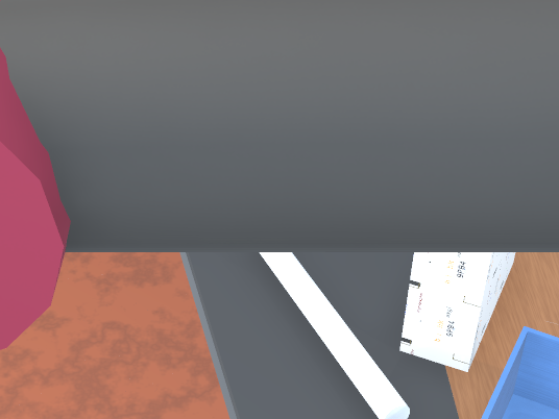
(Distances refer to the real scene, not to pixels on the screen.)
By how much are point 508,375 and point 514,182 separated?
0.671 m

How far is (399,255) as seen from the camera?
1.125 meters

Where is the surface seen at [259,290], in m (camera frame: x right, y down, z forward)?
(-0.019, 0.075, 1.076)

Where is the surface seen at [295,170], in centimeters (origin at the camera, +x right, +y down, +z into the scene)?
(0.4, -0.9, 26.3)

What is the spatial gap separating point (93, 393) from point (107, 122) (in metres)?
1.679

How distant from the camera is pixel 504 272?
106.3cm

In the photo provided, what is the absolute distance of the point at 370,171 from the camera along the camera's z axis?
260 mm

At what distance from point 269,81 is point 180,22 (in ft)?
0.091

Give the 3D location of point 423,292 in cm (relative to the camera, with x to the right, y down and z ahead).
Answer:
(12.0, 6.9, 97.1)

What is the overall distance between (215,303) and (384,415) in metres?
0.205

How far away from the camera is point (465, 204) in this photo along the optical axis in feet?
0.856

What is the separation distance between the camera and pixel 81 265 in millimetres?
2150

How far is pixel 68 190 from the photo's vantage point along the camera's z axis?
27.5cm

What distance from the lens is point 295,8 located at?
26.9 cm

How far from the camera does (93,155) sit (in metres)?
0.270

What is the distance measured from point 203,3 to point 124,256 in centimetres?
192.1

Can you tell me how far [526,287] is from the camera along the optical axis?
109.5cm
